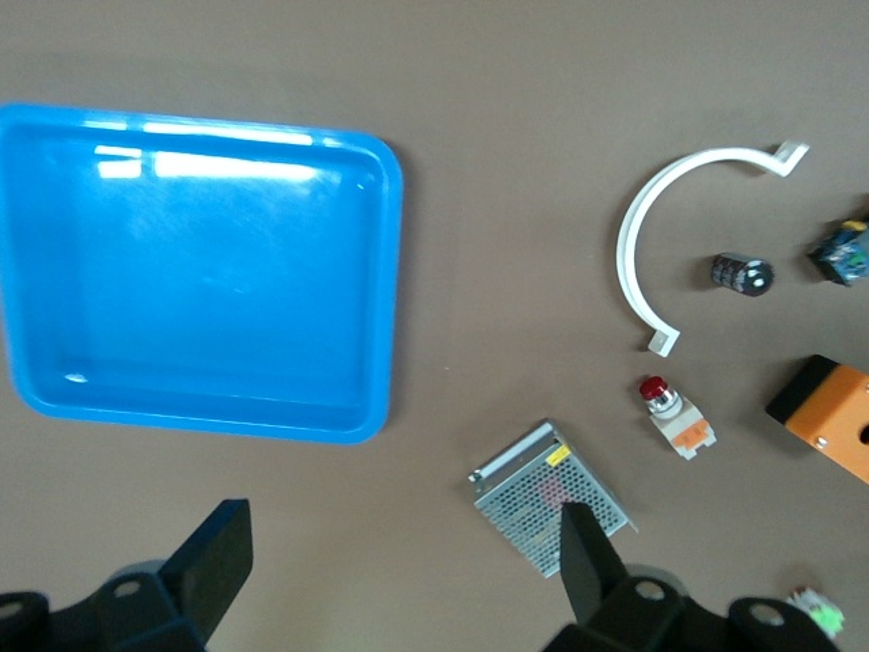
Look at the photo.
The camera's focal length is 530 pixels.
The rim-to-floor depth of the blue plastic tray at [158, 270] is 3.0 cm.
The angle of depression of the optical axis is 75°.
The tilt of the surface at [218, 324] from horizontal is 0°.
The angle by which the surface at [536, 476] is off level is 2°.
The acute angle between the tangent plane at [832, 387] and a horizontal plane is 85°.
